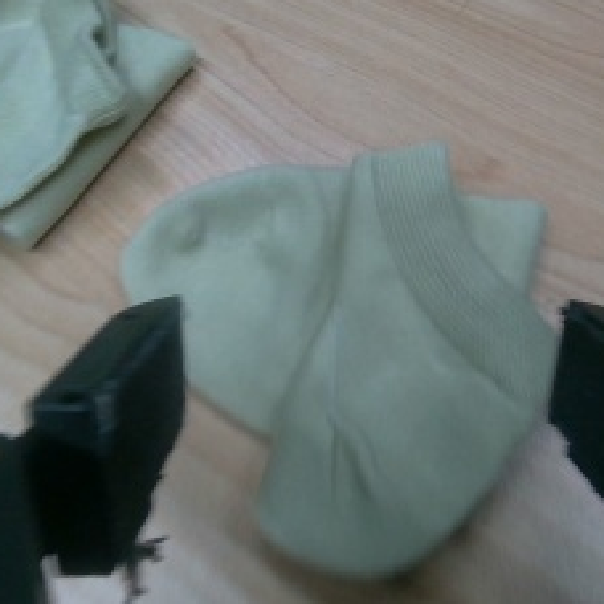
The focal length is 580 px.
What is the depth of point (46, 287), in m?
0.152
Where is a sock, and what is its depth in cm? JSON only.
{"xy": [369, 340], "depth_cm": 12.8}
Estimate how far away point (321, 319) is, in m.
0.139
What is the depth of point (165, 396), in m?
0.087
